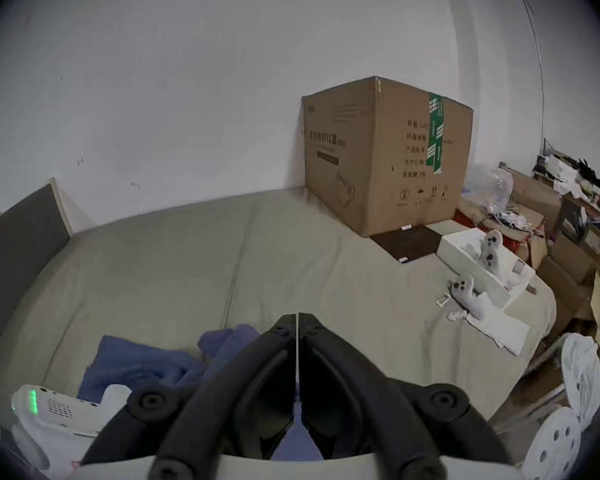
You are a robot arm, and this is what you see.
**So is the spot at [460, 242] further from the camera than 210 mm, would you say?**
yes

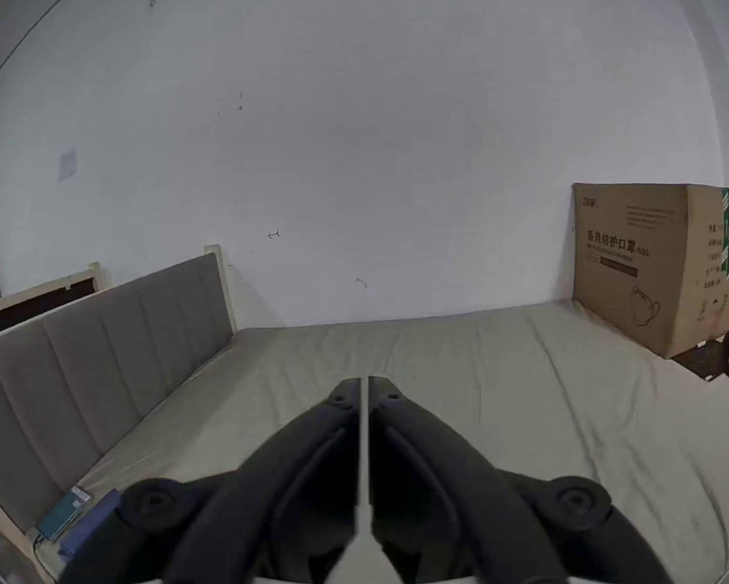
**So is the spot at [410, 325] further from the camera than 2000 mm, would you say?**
no

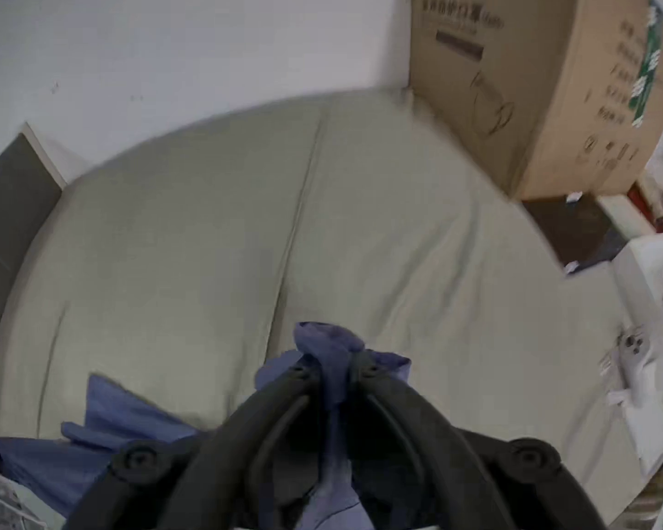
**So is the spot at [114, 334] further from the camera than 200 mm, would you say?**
yes

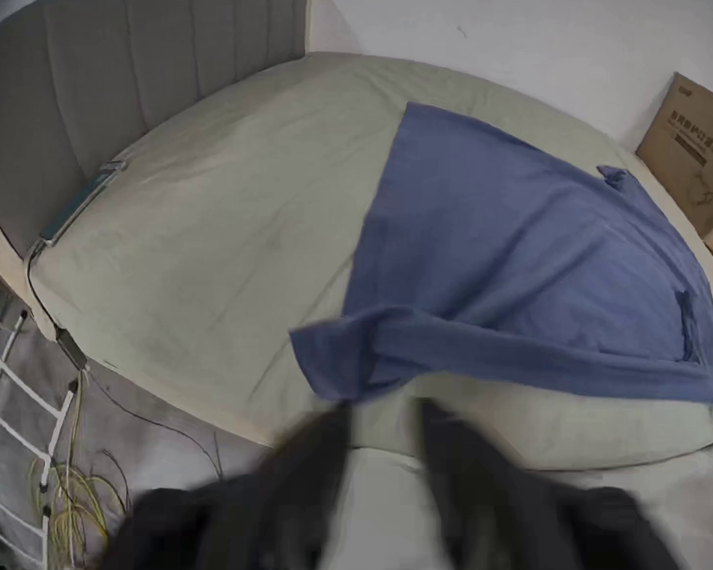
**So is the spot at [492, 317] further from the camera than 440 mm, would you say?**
no

